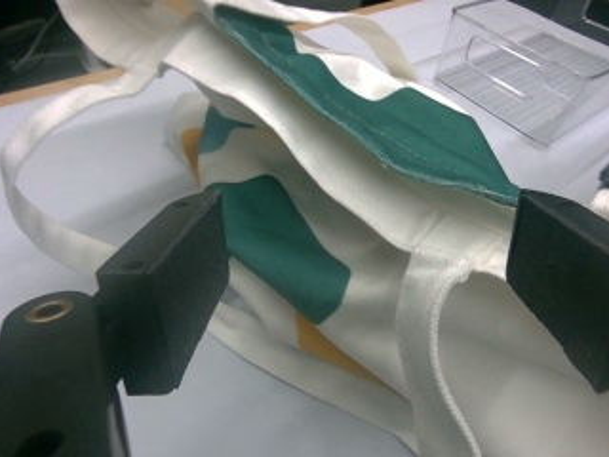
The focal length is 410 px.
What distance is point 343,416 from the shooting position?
0.23 meters

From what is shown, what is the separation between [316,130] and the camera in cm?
16.4

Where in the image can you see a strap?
(425,315)

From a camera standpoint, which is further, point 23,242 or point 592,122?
point 592,122

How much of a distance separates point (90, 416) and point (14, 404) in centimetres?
1.0

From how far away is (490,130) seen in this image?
40.4cm

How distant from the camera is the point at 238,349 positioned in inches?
9.74

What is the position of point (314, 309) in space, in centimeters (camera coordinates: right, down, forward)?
(0.5, 3.7, 18.8)

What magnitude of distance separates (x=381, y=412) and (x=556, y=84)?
0.33 meters

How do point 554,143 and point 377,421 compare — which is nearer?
point 377,421

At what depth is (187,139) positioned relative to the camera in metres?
0.33

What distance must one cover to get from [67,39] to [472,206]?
2.13m

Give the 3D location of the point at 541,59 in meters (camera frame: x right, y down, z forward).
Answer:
(0.212, -0.151, 0.350)

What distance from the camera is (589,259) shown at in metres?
0.07

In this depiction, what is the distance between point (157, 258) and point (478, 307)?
0.470ft

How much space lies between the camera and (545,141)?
38.8 cm

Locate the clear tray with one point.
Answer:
(531, 79)

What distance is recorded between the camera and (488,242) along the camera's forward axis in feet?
0.43

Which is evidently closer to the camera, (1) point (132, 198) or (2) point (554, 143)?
(1) point (132, 198)
